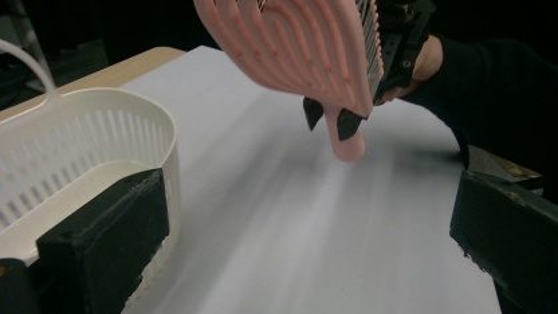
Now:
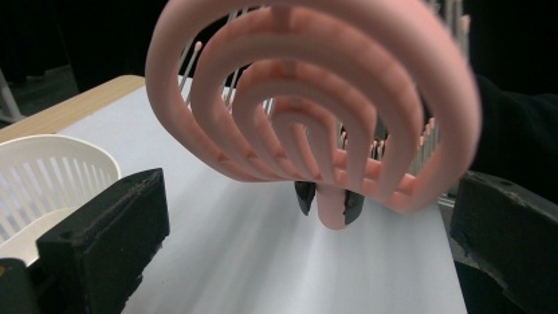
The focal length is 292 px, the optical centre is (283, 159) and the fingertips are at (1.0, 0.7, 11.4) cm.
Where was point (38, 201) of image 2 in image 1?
[94, 151]
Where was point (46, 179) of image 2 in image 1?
[103, 130]
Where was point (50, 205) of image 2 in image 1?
[104, 156]
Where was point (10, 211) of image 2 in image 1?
[72, 157]
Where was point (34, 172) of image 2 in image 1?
[93, 122]
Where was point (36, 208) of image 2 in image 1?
[93, 158]
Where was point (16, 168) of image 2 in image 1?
[79, 117]
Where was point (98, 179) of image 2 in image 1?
[149, 132]
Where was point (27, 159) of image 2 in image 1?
[88, 109]
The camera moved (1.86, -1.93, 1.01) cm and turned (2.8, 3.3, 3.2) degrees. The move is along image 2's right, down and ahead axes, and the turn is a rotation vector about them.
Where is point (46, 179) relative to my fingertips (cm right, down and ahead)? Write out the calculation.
Match in image 1: (103, 130)
Lens distortion: small
Corrected for the turn = (103, 130) rotated by (-2.8, -3.3, -3.2) degrees = (78, 154)
Shift in x = 78 - 46 = 32 px
Pixels from centre = 78 - 283 = -205 px
Depth = (focal length * move right - pixels from centre * move ahead) / shift = (292 * 1.86 - (-205) * 1.01) / 32 = (543.12 - (-207.05)) / 32 = 750.17 / 32 = 23.4 cm
Right of the camera ~ -19.2 cm
Down from the camera ~ 1.6 cm
From the fingertips = (right, down, depth) - fingertips = (-19.2, 1.6, 23.4) - (1.0, 0.7, 11.4) = (-20.2, 0.9, 12.0) cm
Is that point where the fingertips would close? no
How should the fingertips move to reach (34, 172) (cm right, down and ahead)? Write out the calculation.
Match in image 1: (93, 122)
Lens distortion: small
Corrected for the turn = (93, 122) rotated by (-2.8, -3.3, -3.2) degrees = (68, 147)
Shift in x = 68 - 34 = 34 px
Pixels from centre = 68 - 283 = -215 px
Depth = (focal length * move right - pixels from centre * move ahead) / shift = (292 * 1.86 - (-215) * 1.01) / 34 = (543.12 - (-217.15)) / 34 = 760.27 / 34 = 22.4 cm
Right of the camera ~ -19.3 cm
Down from the camera ~ 1.0 cm
From the fingertips = (right, down, depth) - fingertips = (-19.3, 1.0, 22.4) - (1.0, 0.7, 11.4) = (-20.3, 0.3, 11.0) cm
Is that point where the fingertips would close? no
